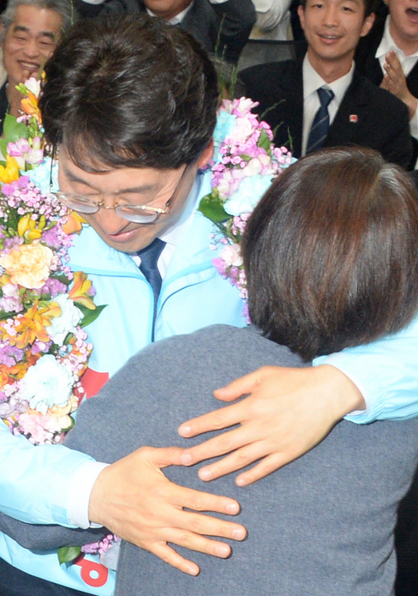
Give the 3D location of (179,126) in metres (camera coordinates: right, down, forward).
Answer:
(-0.04, -0.25, 1.32)

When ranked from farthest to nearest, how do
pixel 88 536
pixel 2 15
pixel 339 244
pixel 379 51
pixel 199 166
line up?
1. pixel 379 51
2. pixel 2 15
3. pixel 199 166
4. pixel 88 536
5. pixel 339 244

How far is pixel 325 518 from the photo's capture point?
98cm

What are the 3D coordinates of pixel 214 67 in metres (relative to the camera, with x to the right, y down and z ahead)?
(0.01, -0.37, 1.46)

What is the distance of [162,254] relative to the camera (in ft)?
5.03

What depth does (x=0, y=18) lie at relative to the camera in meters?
3.38

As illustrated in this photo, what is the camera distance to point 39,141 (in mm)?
1529

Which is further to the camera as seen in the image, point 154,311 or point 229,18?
point 229,18

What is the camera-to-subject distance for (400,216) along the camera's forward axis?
1040mm

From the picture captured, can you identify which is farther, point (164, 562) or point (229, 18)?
point (229, 18)

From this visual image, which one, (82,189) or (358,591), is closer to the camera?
(358,591)

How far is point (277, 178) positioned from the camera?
109 cm

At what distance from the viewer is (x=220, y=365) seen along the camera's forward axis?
102cm

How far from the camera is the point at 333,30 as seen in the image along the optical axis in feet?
11.6

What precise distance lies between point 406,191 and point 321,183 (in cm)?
10

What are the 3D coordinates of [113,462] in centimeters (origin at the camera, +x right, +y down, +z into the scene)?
(-11, 20, 110)

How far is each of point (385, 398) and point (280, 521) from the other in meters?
0.21

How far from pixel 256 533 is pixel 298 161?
43cm

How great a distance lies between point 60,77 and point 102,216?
0.71 feet

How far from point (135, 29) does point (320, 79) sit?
241cm

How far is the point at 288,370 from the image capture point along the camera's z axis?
42.3 inches

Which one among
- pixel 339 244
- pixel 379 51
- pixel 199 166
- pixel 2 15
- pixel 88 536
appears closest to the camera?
pixel 339 244

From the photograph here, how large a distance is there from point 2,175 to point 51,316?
0.82 feet
